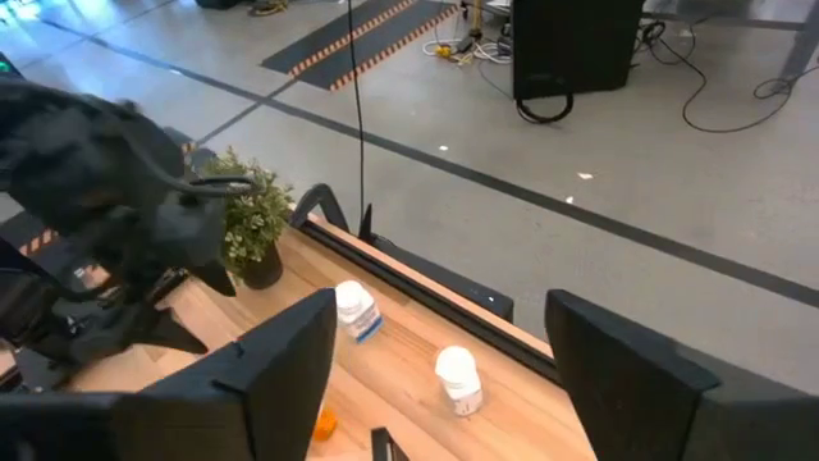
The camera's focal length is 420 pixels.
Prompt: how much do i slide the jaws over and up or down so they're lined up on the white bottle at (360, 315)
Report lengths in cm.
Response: I'd say 6.9 cm to the left and 22.7 cm down.

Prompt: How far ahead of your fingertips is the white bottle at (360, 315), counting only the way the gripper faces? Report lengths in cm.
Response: 35.9 cm or so.

